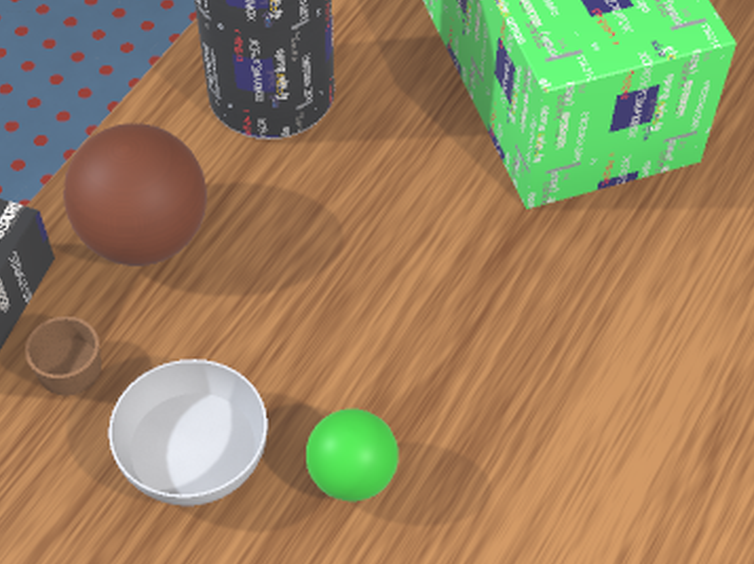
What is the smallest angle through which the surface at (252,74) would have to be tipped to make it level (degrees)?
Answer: 90 deg
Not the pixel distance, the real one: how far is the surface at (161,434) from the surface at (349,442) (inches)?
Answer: 4 inches
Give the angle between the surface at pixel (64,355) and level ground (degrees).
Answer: 0 deg
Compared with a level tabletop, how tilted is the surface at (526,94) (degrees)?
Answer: 90 deg
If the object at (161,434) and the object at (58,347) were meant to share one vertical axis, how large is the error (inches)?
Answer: 3 inches
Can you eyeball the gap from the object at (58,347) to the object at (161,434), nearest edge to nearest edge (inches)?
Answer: 1 inch
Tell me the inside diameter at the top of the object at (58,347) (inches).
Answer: 1 inch
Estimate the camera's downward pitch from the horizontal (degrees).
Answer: 55 deg
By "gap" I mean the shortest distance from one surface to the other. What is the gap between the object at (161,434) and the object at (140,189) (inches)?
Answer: 2 inches
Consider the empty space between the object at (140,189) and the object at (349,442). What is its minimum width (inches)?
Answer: 5 inches
